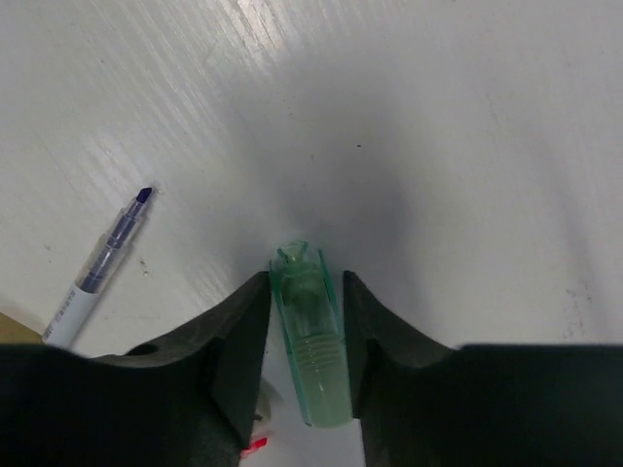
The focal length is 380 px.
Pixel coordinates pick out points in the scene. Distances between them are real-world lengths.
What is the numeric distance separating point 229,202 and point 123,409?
9.6cm

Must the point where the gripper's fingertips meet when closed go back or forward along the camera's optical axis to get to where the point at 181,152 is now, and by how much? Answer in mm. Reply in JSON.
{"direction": "back", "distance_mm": 21}

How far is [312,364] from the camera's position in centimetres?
14.8

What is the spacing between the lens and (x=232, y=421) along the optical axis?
86 mm

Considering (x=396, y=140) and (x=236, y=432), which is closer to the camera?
(x=236, y=432)

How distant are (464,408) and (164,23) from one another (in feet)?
0.421

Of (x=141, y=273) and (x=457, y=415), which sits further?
(x=141, y=273)

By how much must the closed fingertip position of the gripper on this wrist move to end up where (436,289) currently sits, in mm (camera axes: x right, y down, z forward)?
(53, 5, 7)

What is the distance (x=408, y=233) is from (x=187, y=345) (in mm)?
95

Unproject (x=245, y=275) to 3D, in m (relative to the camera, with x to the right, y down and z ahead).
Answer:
(-0.029, 0.017, 0.147)

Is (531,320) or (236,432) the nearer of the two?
(236,432)

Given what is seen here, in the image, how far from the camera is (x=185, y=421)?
63 mm

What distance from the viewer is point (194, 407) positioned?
0.212ft

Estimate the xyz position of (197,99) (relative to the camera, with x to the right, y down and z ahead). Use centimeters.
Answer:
(-4.0, -4.2, 12.3)

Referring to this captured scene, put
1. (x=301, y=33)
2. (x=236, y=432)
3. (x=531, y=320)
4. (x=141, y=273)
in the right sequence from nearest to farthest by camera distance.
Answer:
(x=236, y=432) < (x=301, y=33) < (x=141, y=273) < (x=531, y=320)

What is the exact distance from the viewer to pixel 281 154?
131mm

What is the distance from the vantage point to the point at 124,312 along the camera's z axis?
14.8cm

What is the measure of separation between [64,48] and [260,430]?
168 mm

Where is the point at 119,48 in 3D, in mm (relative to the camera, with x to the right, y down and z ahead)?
(-62, -56, 116)

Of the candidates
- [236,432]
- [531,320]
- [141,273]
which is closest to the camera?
[236,432]

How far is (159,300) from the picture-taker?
0.148m

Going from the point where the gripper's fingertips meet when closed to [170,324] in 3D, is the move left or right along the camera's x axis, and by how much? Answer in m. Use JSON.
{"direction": "left", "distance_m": 0.054}

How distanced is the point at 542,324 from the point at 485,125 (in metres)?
0.094

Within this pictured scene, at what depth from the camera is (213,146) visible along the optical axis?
0.422 ft

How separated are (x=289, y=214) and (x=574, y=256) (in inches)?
4.66

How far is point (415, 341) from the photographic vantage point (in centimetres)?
8.0

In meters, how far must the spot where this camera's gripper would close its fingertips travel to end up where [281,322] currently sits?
0.019
